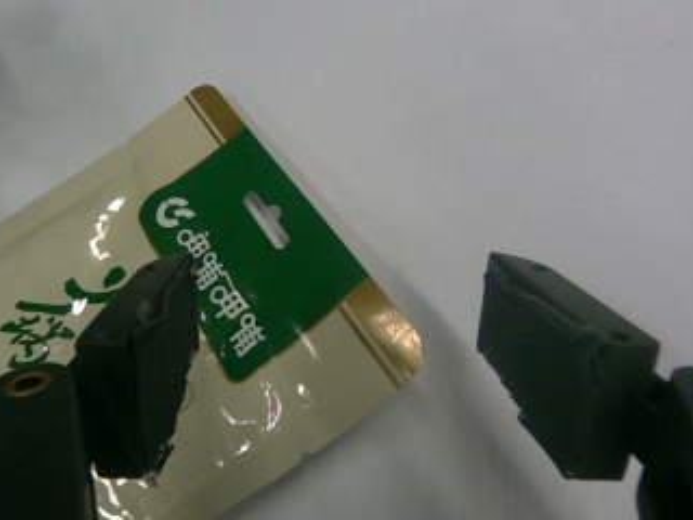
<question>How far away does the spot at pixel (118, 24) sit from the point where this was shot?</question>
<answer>0.198 meters.</answer>
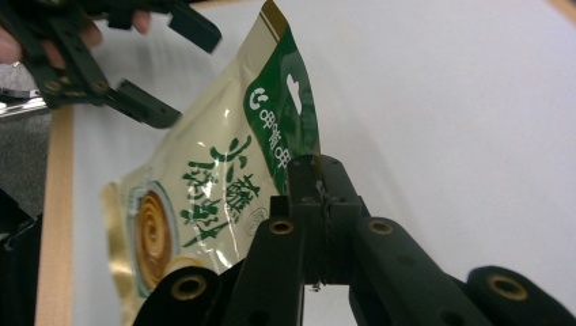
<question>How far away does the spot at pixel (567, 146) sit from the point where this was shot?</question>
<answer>0.238 meters.</answer>
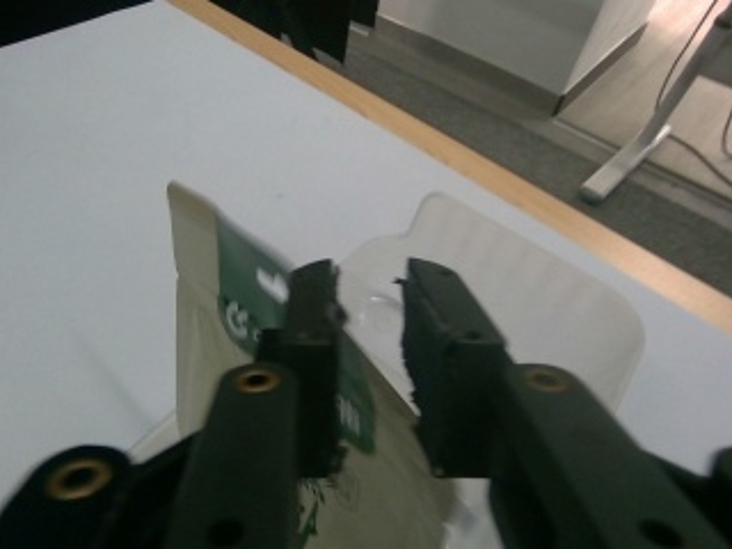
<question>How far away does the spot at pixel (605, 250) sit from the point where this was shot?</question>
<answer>0.420 meters.</answer>
